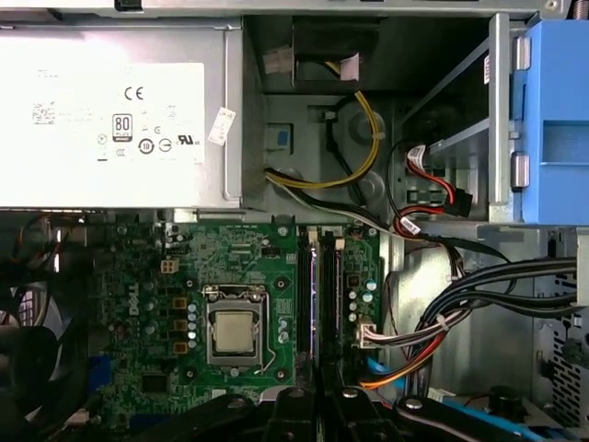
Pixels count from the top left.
Input: I'd like the distance from the camera to the processor socket seen at column 235, row 332. [meters] Number only.
Output: 0.292
Input: Check: the power supply seen at column 111, row 102 nearer than 0.4 metres to camera? (Y/N)
Output: Y
Input: So how far away from us is the point at column 235, row 27 in this picture (meters)? Number only.
Output: 0.153
